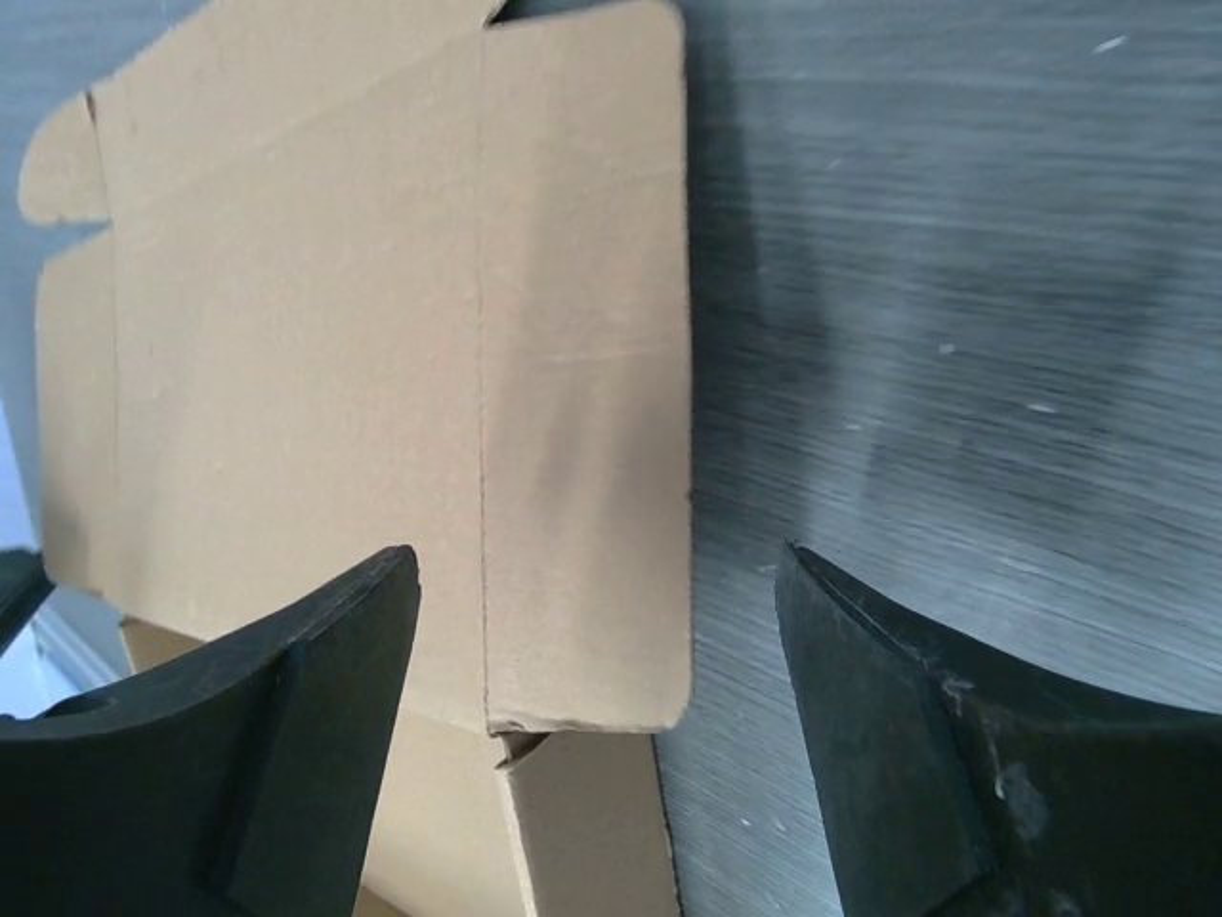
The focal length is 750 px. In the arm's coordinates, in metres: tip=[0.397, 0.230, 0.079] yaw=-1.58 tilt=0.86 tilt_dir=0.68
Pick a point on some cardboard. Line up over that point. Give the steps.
Cardboard: pixel (527, 826)
Going straight down, the gripper lands at: (648, 528)
Offset right in the image ≈ -0.030 m
Offset up in the image ≈ -0.086 m
Image right, in the arm's axes = (cos(yaw), sin(yaw)) = (cos(-1.58), sin(-1.58)) = (-0.009, -1.000)
Image up, in the arm's axes = (-sin(yaw), cos(yaw)) = (1.000, -0.009)
Move = offset right · image right + offset up · image up = -0.030 · (-0.009, -1.000) + (-0.086) · (1.000, -0.009) = (-0.086, 0.031) m
Goal = tip + move = (0.397, 0.230) + (-0.086, 0.031) = (0.311, 0.261) m
Distance to move = √((-0.086)² + 0.031²) = 0.091 m
Lined up before the move (within 0.02 m)? 0.091 ≥ 0.02, so no
